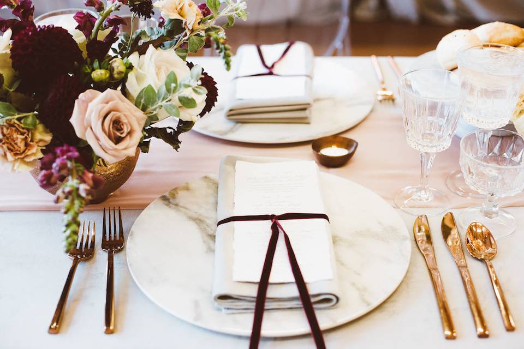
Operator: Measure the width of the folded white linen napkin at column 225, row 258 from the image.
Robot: Approx. 13.9 cm.
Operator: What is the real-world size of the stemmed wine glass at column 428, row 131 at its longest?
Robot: Approx. 18.2 cm.
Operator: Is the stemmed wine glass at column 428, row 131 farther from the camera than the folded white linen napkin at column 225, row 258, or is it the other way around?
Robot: The stemmed wine glass.
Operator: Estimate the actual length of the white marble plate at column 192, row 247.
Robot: Approx. 32.3 cm.
